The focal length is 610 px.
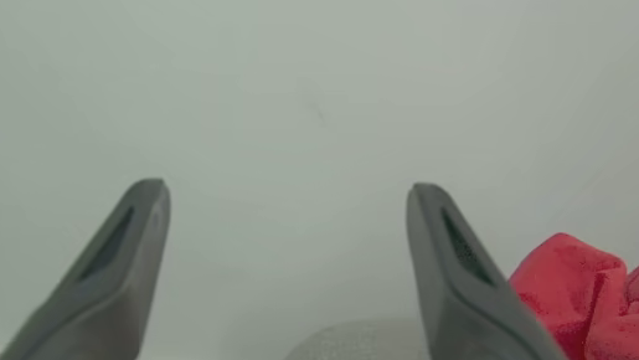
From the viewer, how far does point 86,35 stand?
1.955 ft

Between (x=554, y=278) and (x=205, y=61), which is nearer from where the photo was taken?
(x=554, y=278)

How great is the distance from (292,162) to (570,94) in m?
0.307

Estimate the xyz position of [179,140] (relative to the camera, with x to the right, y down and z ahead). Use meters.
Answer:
(-0.151, -0.043, 0.645)

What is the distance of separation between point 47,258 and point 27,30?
0.849ft

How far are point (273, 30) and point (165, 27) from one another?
108 millimetres

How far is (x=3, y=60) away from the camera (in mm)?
598

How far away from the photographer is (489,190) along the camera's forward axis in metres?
0.698

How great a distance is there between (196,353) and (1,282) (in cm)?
24.3

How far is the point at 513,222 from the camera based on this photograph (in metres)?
0.716

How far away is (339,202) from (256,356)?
0.232 metres

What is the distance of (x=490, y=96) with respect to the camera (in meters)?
0.653

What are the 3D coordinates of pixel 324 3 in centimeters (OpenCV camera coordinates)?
(0.4, -17.7, 60.2)

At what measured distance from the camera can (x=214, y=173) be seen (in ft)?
2.175

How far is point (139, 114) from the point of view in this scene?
631 mm

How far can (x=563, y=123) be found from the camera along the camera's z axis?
67.2 centimetres

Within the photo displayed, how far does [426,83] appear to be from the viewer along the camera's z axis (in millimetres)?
642

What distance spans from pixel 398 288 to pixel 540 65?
30.1 centimetres

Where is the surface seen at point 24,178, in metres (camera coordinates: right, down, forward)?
(-0.321, -0.003, 0.647)
